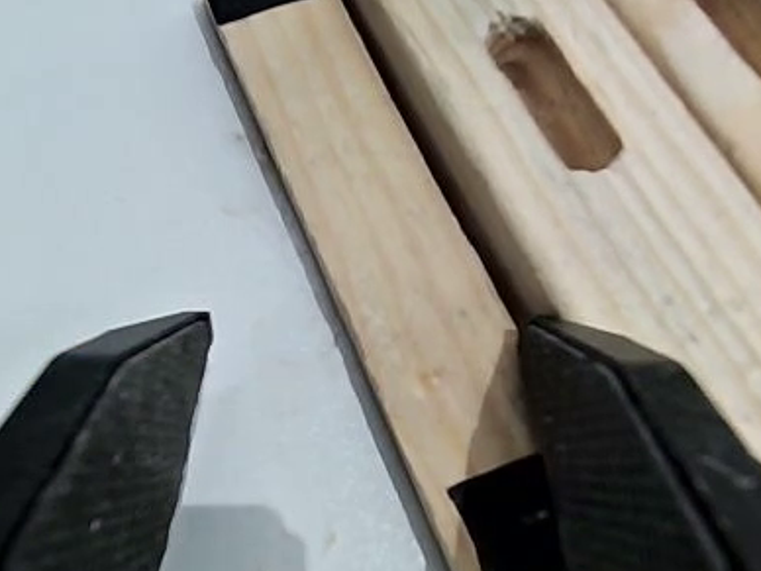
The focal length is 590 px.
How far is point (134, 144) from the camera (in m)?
0.124
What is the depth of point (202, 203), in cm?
12.1
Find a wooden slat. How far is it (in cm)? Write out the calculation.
Pixel: (652, 248)
Edge pixels: (545, 311), (730, 172)
Size in the image = √((730 - 545)² + (311 - 172)²) = 231 px
True size ≈ 3.9 cm
Distance = focal length · true size / size in the image = 590 · 3.9 / 231 = 10.0 cm
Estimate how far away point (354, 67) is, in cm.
12.0
